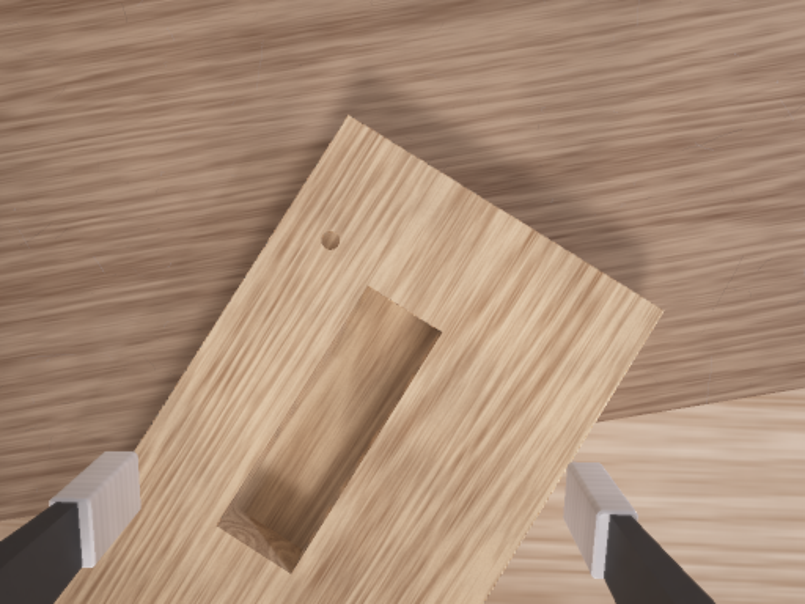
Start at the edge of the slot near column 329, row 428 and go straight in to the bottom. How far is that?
24 millimeters
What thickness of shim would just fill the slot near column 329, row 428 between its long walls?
32 millimeters
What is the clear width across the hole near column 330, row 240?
7 millimeters
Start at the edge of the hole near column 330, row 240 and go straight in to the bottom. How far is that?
3 millimeters
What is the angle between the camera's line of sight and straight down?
2°
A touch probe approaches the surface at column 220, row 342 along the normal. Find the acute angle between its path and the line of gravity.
0°
